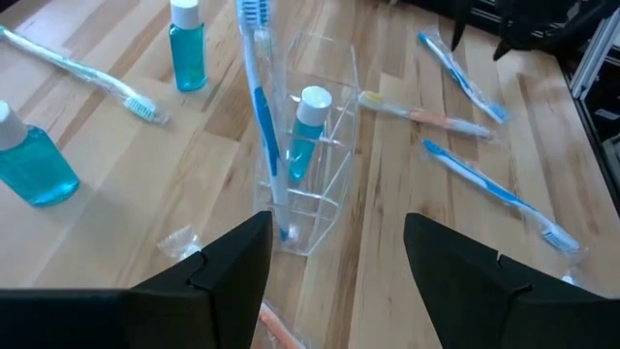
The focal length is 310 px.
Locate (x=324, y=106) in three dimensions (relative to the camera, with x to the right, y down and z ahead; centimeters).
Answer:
(0.8, -5.0, 22.1)

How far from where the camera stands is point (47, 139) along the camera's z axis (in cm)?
20.7

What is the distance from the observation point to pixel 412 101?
1.309 ft

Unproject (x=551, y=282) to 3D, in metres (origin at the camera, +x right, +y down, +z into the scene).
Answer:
(0.048, 0.021, 0.062)

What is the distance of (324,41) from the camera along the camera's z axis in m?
0.421

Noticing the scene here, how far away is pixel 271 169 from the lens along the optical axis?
0.728ft

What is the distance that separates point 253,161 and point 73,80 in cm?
19.0

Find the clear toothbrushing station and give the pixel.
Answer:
(312, 165)

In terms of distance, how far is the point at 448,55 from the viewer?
17.93 inches

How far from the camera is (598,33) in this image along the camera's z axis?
0.484 meters

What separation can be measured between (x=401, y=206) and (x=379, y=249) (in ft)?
0.181

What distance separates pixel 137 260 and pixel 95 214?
0.051 m

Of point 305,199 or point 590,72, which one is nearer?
point 305,199

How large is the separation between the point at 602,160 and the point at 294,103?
1.403 feet

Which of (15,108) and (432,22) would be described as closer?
(15,108)

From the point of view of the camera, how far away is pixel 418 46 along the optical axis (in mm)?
467

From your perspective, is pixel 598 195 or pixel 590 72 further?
pixel 590 72

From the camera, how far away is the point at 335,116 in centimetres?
35.4

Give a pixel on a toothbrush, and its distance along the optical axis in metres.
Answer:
(263, 108), 0.200 metres
